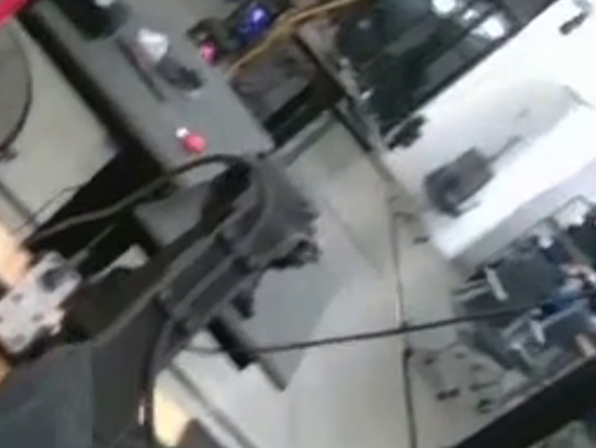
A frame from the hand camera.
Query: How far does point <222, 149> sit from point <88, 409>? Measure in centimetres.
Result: 124.3 cm
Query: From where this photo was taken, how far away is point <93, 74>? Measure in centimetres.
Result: 111.4 cm
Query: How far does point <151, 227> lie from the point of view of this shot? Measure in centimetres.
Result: 110.1 cm
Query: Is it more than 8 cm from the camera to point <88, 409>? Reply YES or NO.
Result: YES
